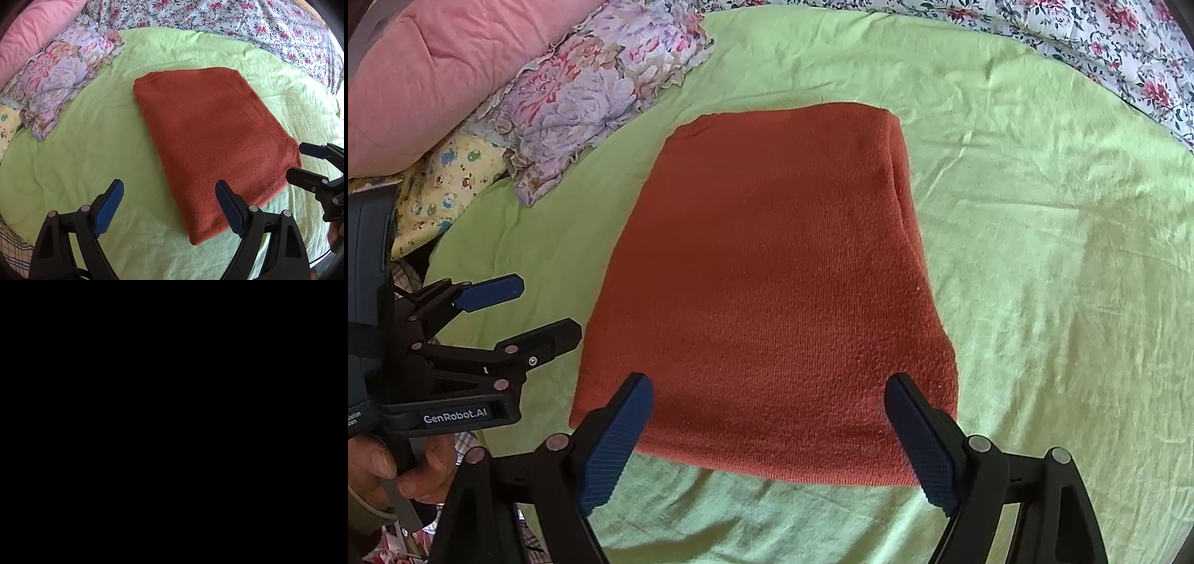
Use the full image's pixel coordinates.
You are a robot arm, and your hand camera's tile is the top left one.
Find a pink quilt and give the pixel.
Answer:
(32, 32)

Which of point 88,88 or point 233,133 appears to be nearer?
point 233,133

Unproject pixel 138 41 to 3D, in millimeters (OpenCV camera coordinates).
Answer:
(-109, -358, 351)

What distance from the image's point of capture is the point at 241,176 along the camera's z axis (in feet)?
0.521

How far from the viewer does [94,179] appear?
0.633 feet

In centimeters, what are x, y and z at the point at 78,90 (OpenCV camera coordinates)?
(-28.2, -16.6, 31.0)

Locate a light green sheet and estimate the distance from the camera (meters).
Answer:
(85, 150), 0.219 meters

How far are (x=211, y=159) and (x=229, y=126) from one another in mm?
68

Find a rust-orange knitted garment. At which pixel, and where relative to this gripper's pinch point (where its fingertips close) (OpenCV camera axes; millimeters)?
(210, 138), offset (59, -43, 54)

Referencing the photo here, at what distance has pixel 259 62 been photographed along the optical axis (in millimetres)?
331

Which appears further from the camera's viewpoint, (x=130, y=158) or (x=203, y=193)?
(x=130, y=158)

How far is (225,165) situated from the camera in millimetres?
165

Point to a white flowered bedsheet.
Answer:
(236, 19)

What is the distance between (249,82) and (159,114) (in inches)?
12.33

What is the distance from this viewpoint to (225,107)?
0.210 meters

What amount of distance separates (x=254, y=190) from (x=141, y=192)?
164mm

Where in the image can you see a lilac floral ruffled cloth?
[58, 75]

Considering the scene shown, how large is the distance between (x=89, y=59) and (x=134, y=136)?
1.146 ft

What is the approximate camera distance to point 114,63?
35.7cm

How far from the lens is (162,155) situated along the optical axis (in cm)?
18.7

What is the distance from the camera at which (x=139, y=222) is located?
16.3 cm
